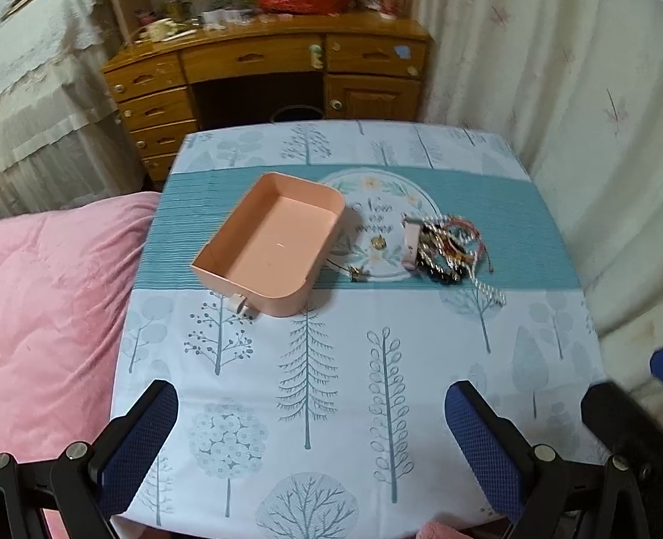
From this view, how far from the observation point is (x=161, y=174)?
1.279 meters

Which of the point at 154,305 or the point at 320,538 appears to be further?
the point at 154,305

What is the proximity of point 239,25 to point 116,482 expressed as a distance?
123.6 cm

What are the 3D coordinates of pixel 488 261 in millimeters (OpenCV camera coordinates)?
(218, -15, 403)

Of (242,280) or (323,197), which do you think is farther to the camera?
(323,197)

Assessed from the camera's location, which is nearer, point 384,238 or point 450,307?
point 450,307

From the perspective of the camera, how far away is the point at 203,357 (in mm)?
326

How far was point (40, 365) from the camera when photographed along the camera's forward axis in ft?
1.352

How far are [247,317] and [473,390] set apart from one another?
0.298m

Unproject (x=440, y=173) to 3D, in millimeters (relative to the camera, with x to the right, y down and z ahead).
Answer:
(184, -162, 496)

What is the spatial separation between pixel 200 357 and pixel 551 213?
595 millimetres

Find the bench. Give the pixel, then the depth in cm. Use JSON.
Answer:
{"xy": [351, 409], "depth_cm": 30.2}

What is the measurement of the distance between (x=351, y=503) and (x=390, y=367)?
15.0 cm

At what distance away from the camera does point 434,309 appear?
364mm

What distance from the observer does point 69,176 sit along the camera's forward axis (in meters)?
1.048

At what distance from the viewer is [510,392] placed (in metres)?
0.308

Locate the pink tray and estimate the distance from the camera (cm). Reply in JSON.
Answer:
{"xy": [271, 246], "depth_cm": 40.6}

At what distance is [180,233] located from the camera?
421mm

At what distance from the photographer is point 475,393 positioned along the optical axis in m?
0.093
